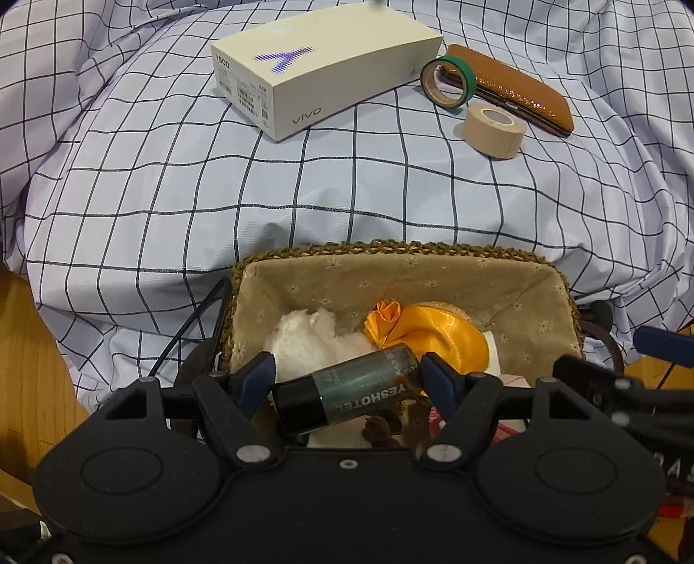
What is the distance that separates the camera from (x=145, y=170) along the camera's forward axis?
194 millimetres

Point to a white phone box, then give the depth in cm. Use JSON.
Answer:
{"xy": [321, 70], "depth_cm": 17.7}

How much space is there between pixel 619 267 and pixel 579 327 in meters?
0.094

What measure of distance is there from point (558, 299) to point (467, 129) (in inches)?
5.66

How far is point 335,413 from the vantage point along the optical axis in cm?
13.0

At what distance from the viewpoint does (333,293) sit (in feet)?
0.680

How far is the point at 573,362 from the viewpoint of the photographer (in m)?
0.122

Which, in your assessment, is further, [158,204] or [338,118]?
[338,118]

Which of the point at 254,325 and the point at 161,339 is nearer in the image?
the point at 254,325

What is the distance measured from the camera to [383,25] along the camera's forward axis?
21.0 centimetres

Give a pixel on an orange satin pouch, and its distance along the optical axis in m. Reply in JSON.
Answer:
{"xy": [438, 332], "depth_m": 0.190}

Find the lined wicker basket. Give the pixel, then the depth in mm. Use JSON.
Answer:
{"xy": [547, 300], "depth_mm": 209}

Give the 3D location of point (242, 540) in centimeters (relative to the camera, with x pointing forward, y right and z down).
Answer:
(3.7, -1.7, 4.0)

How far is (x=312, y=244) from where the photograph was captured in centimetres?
18.9

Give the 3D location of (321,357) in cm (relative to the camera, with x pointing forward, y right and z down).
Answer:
(18.3, -1.7, 4.3)

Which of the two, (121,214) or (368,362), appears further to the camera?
(121,214)

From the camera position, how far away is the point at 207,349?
0.151m

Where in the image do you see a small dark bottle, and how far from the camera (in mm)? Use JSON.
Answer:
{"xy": [347, 393], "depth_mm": 132}

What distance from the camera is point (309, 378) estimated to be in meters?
0.137

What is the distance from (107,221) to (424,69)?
27.9 cm

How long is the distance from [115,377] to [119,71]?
1.003 ft
